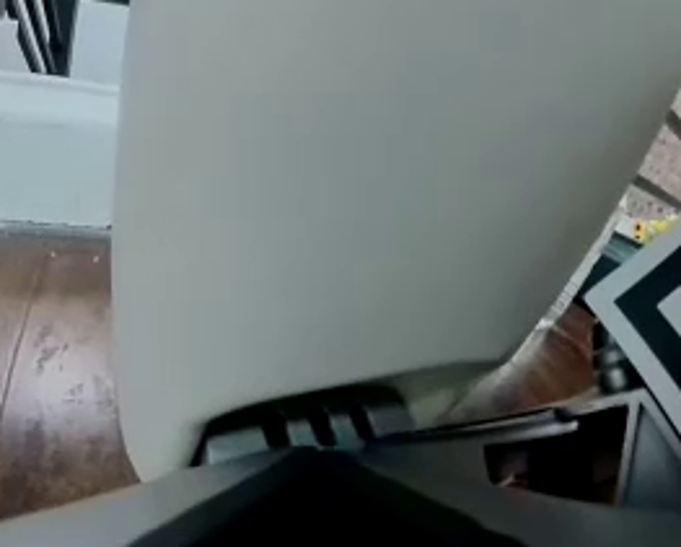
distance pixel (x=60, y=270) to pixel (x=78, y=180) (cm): 11.0
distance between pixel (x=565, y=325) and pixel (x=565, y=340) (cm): 6.8
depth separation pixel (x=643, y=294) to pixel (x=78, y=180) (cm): 27.3
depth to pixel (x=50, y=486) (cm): 17.4
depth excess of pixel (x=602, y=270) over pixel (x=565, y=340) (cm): 14.1
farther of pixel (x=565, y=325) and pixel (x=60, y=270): pixel (x=565, y=325)
